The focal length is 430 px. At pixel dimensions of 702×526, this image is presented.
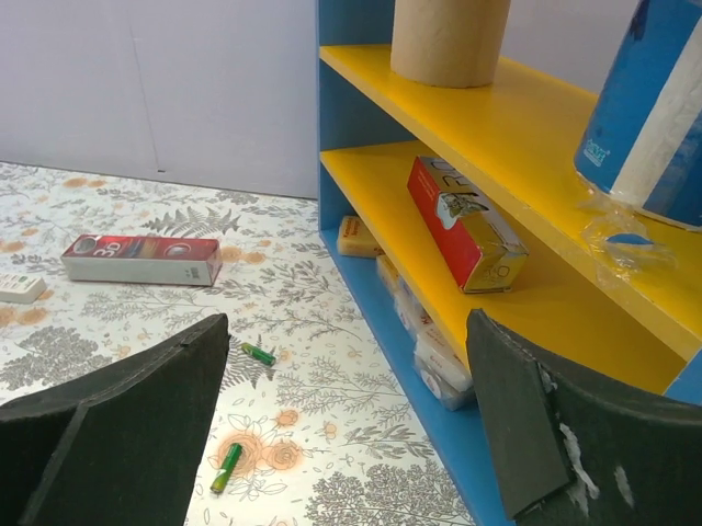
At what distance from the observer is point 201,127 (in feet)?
2.499

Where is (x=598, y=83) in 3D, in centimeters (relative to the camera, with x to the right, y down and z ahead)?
(35.3, -26.3, 61.0)

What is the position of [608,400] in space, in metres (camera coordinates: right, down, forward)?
(0.045, 0.023, 0.075)

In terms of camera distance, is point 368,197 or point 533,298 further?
point 368,197

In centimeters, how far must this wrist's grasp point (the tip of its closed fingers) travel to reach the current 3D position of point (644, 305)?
12.6

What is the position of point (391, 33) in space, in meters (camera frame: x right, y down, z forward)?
(0.049, -0.290, 0.529)

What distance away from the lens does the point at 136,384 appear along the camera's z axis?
0.283ft

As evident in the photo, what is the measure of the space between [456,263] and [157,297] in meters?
0.391

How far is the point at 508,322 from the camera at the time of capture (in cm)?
34.6

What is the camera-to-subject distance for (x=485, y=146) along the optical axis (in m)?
0.294

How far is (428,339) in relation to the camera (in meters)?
0.433

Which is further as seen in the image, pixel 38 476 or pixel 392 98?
pixel 392 98

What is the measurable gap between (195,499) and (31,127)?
0.814 metres

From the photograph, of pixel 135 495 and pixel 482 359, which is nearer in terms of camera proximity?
pixel 135 495

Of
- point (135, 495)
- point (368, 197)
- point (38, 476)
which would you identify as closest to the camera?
point (38, 476)

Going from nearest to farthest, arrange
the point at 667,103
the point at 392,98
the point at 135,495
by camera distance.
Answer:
the point at 135,495, the point at 667,103, the point at 392,98

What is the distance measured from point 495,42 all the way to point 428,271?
0.214 meters

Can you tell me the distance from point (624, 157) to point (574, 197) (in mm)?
31

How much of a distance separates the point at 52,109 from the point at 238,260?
512 millimetres

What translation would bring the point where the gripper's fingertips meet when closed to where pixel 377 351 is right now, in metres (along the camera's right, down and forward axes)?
(0.032, 0.078, 0.354)

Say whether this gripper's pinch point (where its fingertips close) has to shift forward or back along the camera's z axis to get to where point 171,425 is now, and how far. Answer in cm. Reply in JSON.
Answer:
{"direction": "back", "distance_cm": 4.7}

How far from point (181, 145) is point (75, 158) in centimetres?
24.2

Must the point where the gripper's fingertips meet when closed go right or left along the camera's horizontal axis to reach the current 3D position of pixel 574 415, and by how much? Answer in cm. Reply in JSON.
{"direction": "right", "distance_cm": 4.2}

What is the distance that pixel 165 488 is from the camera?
0.099 metres

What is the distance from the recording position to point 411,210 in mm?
474

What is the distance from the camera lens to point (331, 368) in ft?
1.577

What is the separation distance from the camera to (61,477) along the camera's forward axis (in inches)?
2.54
